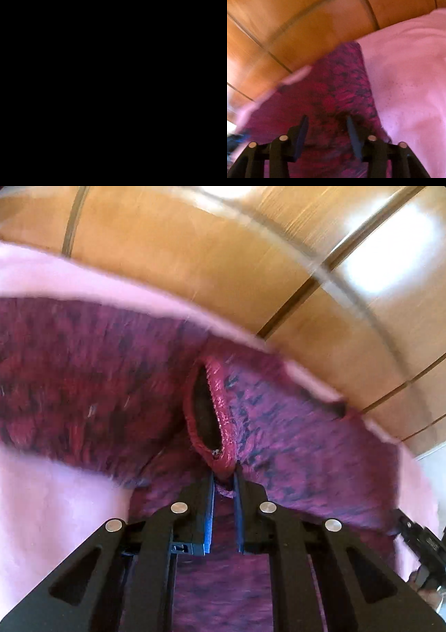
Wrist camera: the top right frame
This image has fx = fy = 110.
Tell me which of pixel (318, 48) and pixel (390, 136) sits nearer to the lens. Use a full sentence.
Answer: Comparing pixel (318, 48) with pixel (390, 136), the nearer to the camera is pixel (390, 136).
Tell me which of pixel (312, 8) and pixel (291, 141) sits nearer to the lens. Use a full sentence.
Answer: Comparing pixel (312, 8) with pixel (291, 141), the nearer to the camera is pixel (291, 141).
Tell me which of pixel (314, 54) and pixel (387, 52) sits nearer to the lens. Use a full sentence.
Answer: Comparing pixel (314, 54) with pixel (387, 52), the nearer to the camera is pixel (387, 52).
What's the distance from my viewpoint to pixel (397, 114), in metres? Use a full sentence.
Answer: Seen from the camera, pixel (397, 114) lies at a depth of 0.129 meters.
what's the real distance pixel (390, 136) to pixel (387, 52)
In metres, please. Use a full sentence.
Answer: The distance separating pixel (390, 136) and pixel (387, 52) is roughly 0.180 meters.
